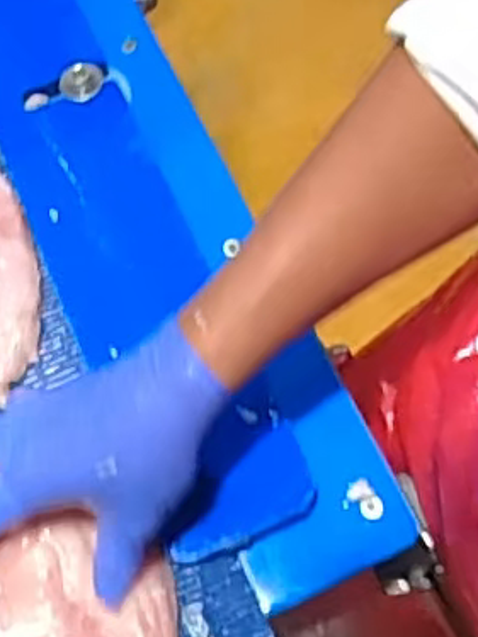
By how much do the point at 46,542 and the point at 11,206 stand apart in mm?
213

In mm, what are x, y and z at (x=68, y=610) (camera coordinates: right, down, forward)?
(-86, 145, 513)

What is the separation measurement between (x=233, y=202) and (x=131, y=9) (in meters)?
0.177

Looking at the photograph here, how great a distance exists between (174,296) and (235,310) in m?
0.158

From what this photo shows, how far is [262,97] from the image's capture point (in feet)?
5.543

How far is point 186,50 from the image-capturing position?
65.68 inches

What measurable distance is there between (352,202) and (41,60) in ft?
1.071

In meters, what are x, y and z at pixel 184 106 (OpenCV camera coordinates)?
(-0.039, -0.151, 0.683)

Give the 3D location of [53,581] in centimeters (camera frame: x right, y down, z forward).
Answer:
(-9.4, 13.2, 51.4)

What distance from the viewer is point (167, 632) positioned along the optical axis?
1.722ft

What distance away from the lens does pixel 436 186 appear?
0.430 m

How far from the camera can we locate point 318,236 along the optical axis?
16.97 inches

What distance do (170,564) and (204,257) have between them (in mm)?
184

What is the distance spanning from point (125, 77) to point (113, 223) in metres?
0.124

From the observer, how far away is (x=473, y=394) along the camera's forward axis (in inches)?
18.90

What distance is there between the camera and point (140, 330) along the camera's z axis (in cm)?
58.2

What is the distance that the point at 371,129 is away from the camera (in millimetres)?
425

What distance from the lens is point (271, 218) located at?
44.3cm
